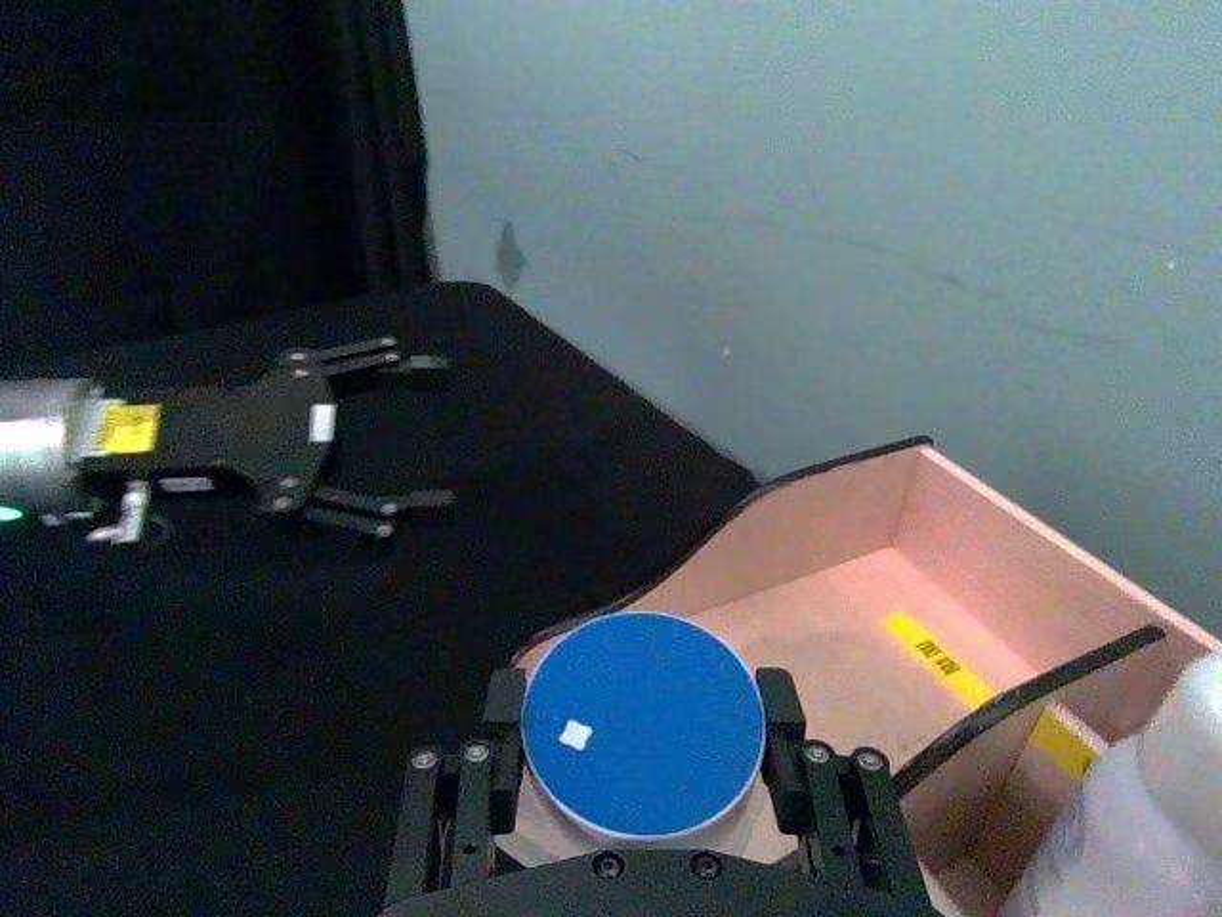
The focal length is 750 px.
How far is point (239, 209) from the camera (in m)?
0.851
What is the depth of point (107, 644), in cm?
39.6
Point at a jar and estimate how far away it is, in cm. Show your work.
Location: (644, 723)
Edges: (522, 726), (764, 726)
Apparent span = 764 − 522 = 242 px
Real span ≈ 4.6 cm
Distance from the camera = focal length × real span / apparent span = 750 × 4.6 / 242 = 14.3 cm
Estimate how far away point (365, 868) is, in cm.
30.2
